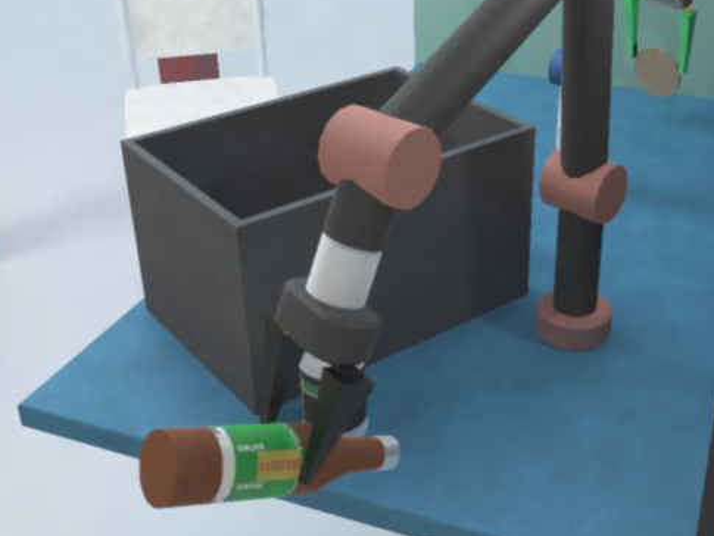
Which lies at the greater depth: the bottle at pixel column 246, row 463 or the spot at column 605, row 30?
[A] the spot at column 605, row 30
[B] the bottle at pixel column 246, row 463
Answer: [A]
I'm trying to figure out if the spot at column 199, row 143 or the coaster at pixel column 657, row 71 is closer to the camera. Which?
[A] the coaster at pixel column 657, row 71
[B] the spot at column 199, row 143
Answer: [B]
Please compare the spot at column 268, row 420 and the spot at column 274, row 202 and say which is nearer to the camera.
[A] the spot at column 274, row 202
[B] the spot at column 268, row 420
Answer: [B]
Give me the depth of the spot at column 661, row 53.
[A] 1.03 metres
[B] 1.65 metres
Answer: [B]
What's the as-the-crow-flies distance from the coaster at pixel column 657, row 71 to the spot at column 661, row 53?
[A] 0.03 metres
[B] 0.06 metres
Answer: [A]
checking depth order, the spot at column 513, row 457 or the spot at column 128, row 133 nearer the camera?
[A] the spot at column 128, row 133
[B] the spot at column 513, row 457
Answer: [B]
